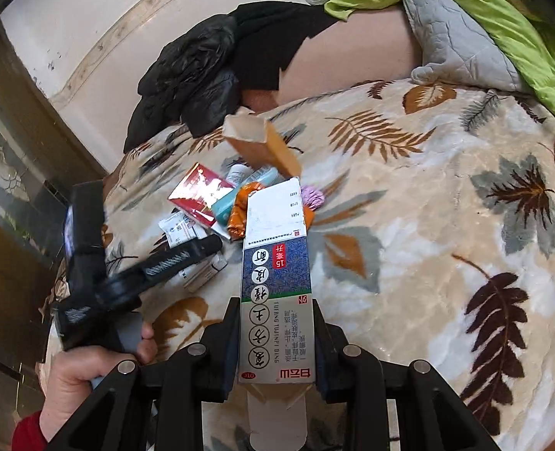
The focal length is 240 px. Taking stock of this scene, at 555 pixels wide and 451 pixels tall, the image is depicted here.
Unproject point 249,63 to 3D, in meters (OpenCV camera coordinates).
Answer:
(-0.066, -0.406, 0.488)

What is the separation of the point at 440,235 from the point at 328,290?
4.25 inches

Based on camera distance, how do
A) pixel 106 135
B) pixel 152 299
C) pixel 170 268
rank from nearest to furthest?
pixel 170 268 < pixel 152 299 < pixel 106 135

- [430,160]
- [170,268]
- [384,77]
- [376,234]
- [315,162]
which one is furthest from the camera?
[384,77]

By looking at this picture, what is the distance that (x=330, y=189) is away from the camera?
0.250 m

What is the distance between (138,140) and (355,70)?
66.3cm

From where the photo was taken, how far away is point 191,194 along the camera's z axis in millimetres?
237

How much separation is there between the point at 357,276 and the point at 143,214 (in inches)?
13.32

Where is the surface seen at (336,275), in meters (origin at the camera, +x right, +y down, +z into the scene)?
(0.048, 0.040, 0.185)

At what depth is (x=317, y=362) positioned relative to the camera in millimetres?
78

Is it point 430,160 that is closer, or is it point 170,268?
point 170,268

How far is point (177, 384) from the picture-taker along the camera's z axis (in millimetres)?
56

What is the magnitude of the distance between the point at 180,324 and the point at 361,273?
0.175m

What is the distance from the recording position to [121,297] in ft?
0.400

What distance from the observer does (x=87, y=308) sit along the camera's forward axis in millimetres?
102

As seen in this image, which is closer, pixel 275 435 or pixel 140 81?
pixel 275 435

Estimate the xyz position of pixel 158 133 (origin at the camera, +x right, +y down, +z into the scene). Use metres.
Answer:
(-0.352, -0.280, 0.606)

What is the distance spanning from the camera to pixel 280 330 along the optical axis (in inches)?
3.63

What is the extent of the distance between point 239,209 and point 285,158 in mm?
65

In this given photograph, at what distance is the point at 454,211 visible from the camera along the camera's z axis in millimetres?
171

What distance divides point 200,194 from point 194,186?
0.044 ft

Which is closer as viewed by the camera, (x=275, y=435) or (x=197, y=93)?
(x=275, y=435)

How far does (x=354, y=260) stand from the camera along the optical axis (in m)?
0.188
